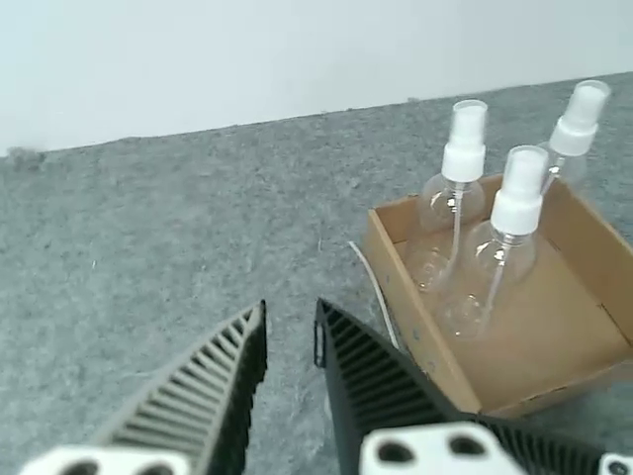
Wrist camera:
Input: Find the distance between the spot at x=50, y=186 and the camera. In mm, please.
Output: 359 mm
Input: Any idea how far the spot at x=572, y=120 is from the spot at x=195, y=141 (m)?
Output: 0.279 m
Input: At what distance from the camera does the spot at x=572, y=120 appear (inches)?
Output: 11.2 in
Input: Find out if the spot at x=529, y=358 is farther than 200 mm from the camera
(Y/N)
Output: Y
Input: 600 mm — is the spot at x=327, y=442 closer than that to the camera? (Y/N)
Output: Y
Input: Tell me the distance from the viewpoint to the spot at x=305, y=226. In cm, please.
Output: 33.6 cm
